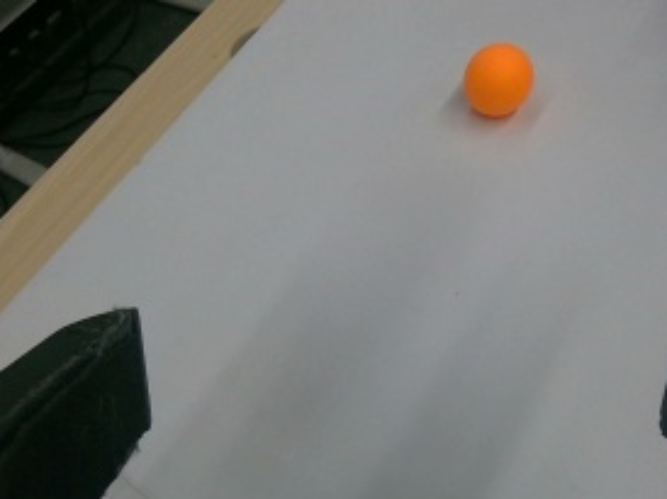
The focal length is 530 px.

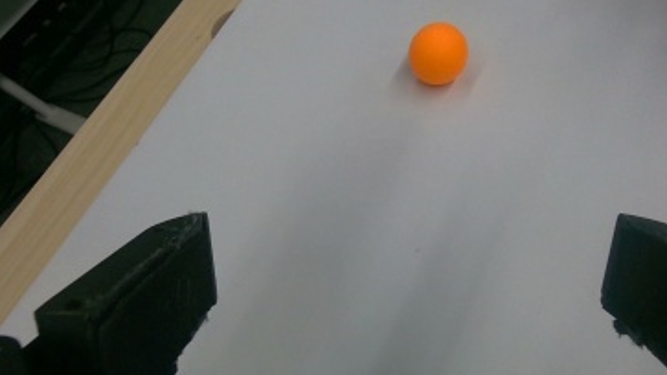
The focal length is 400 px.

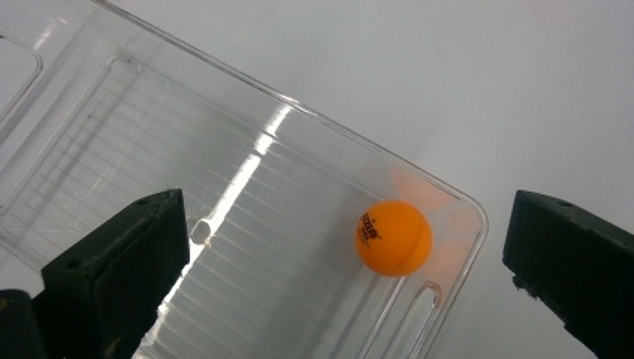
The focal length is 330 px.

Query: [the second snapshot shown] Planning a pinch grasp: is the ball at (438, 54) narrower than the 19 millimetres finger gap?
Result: no
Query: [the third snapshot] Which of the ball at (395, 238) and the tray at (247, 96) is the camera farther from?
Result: the tray
